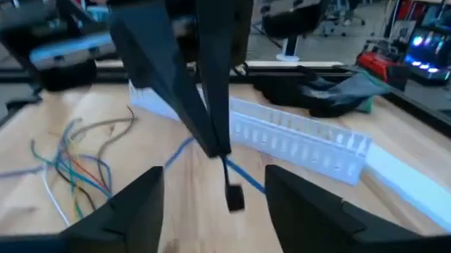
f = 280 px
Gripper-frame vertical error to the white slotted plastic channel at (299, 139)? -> down by 8 centimeters
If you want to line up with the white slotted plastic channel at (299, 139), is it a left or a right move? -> right
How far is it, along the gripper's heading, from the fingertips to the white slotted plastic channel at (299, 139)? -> ~24 centimeters
